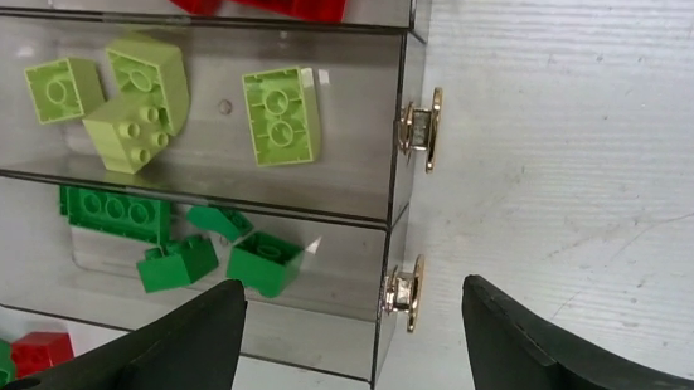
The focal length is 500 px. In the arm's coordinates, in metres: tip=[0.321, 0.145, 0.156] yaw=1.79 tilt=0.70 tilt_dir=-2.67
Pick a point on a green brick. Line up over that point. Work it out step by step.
Green brick: pixel (280, 97)
Going straight down, the gripper lands at: (398, 228)
Error right in the picture: about -0.064 m
Error up in the picture: about 0.062 m
Picture right, in the arm's axes = (cos(yaw), sin(yaw)) = (cos(1.79), sin(1.79)) = (-0.217, 0.976)
Picture up, in the arm's axes = (-sin(yaw), cos(yaw)) = (-0.976, -0.217)
Move = error right * picture right + error up * picture up = -0.064 * (-0.217, 0.976) + 0.062 * (-0.976, -0.217) = (-0.047, -0.076) m
Target = tip + move = (0.321, 0.145) + (-0.047, -0.076) = (0.274, 0.069) m
Length of the move = sqrt((-0.047)^2 + (-0.076)^2) = 0.089 m
Lined up before the move (within 0.02 m)? 0.089 >= 0.02, so no
